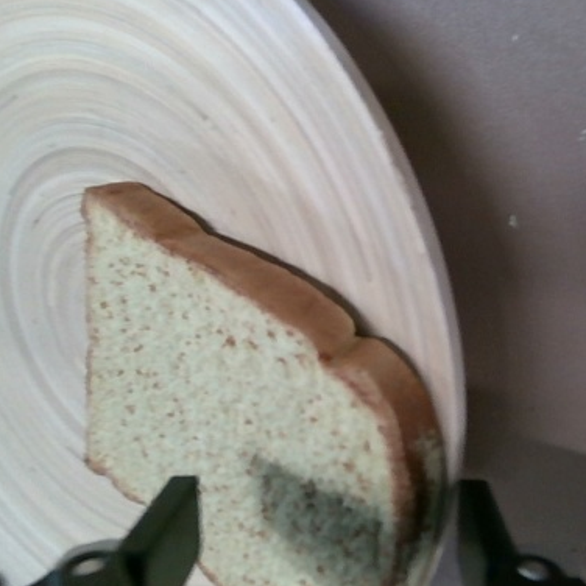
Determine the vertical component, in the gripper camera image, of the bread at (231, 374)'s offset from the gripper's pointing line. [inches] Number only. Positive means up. +1.4
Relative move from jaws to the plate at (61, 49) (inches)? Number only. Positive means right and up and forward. (-3.4, +5.1, +1.6)
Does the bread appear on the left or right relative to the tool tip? left
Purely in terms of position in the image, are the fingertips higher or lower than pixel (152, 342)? lower
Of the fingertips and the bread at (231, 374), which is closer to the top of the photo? the bread at (231, 374)
